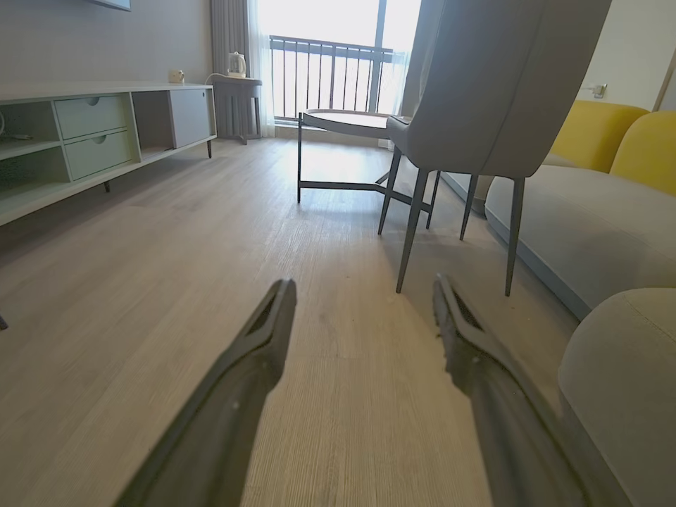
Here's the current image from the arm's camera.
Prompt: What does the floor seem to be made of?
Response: The floor looks like light wood or wood-effect planks.

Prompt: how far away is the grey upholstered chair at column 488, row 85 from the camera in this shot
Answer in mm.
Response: 822

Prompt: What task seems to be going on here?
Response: Unclear; the gripper is open and holding nothing.

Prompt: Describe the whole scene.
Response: This is a living room seen from low down, with a long cabinet along the left wall and a sofa with yellow cushions on the right. A chair and a low table stand between them, and a bright window with a railing outside is at the far end. Two gripper fingers reach in from the bottom of the view.

